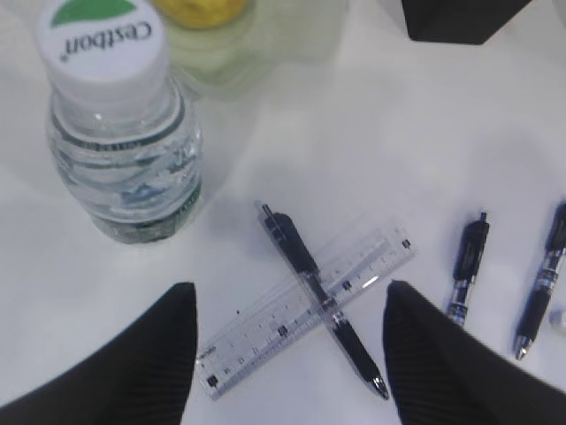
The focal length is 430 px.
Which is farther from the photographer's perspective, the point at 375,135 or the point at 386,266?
the point at 375,135

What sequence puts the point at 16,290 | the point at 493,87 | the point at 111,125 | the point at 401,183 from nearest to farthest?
the point at 111,125
the point at 16,290
the point at 401,183
the point at 493,87

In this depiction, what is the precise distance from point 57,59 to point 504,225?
0.33 m

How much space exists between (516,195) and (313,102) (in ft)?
0.59

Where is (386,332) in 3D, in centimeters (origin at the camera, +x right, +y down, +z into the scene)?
(2.8, 3.6, 11.7)

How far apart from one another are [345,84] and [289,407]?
9.17 inches

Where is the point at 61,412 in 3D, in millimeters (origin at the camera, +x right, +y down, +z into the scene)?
(-32, 31, 64)

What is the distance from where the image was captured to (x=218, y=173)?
29.6 cm

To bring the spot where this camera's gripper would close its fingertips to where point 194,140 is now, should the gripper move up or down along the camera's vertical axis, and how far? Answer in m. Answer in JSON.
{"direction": "up", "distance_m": 0.054}

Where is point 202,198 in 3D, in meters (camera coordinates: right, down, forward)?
(-0.054, 0.001, 0.288)

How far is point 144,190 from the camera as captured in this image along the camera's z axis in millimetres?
164

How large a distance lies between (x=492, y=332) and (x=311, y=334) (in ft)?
0.44

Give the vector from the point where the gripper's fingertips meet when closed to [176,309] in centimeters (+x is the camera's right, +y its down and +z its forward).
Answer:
(-2.7, -0.6, -2.1)

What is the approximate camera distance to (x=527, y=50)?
1.310 ft

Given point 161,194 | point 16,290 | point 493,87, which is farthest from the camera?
point 493,87

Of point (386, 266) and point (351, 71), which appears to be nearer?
point (386, 266)

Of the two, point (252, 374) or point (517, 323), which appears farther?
point (517, 323)

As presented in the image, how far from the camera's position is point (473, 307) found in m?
0.31

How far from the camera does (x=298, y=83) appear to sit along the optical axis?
331mm

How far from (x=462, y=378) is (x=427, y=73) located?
1.086ft

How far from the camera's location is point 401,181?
0.33m

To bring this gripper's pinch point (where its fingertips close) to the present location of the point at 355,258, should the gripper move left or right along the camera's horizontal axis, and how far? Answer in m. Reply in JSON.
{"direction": "right", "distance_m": 0.047}

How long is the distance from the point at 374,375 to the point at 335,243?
3.42 inches

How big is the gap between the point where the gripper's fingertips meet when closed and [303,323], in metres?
0.16

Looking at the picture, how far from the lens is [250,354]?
0.873 feet

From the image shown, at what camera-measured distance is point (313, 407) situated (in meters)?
0.27

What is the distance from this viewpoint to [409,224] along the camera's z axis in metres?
0.32
